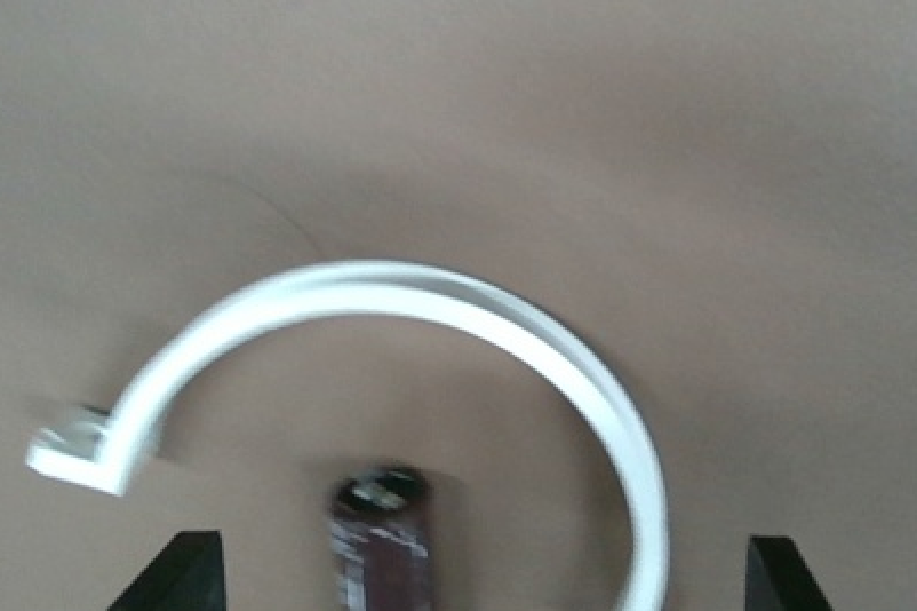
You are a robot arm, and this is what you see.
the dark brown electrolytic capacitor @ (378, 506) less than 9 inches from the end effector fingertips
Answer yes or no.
yes
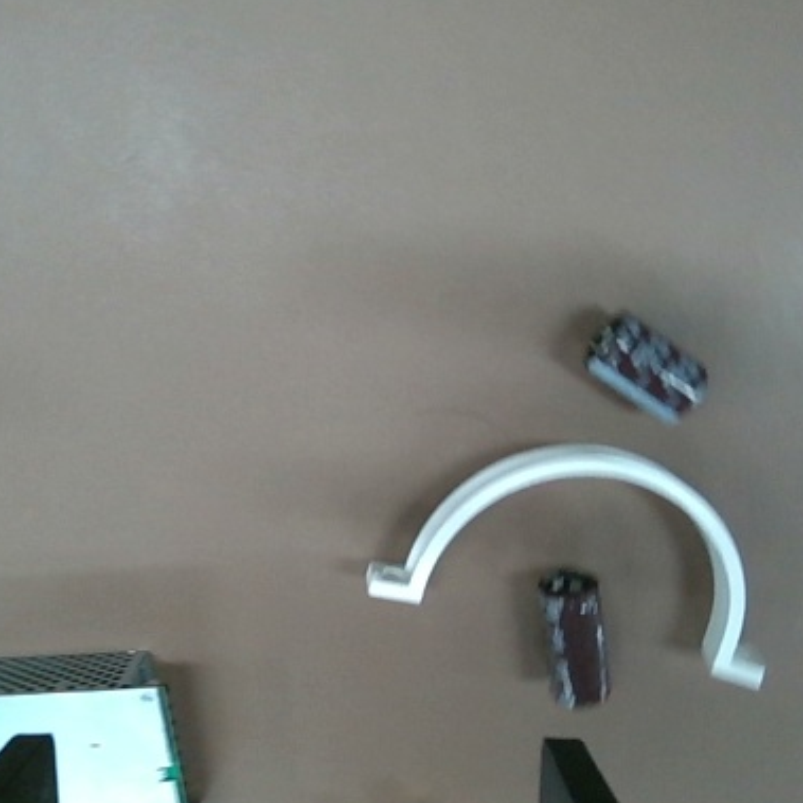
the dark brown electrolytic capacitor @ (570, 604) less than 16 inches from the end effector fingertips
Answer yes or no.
yes
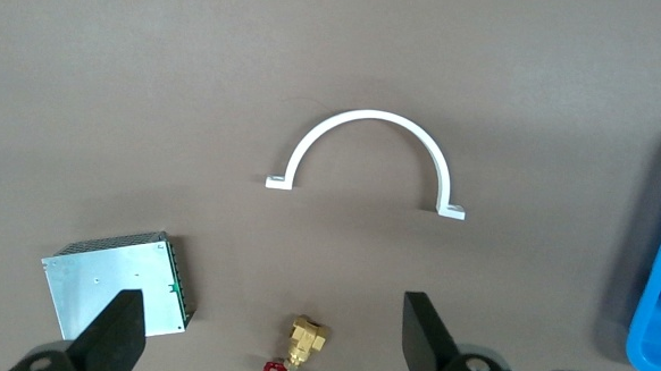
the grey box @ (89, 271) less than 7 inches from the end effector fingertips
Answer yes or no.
no
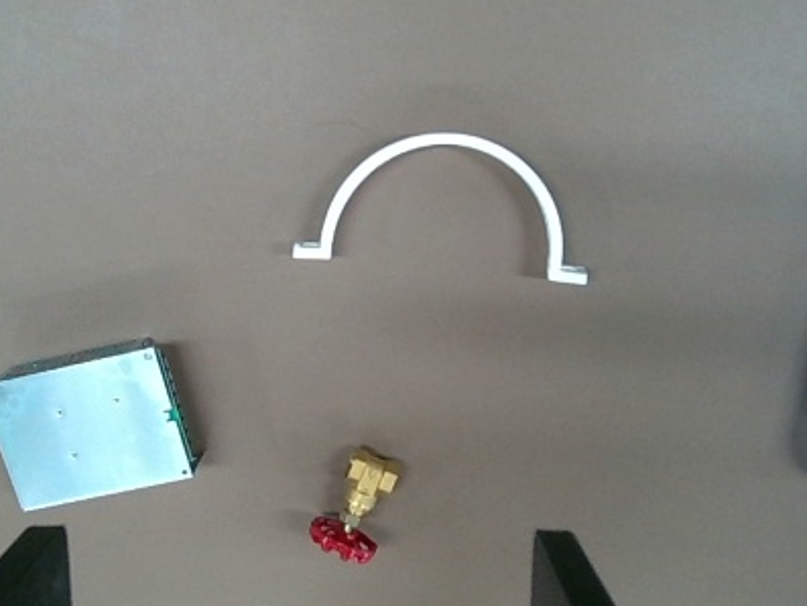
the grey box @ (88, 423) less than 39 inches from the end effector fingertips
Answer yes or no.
yes
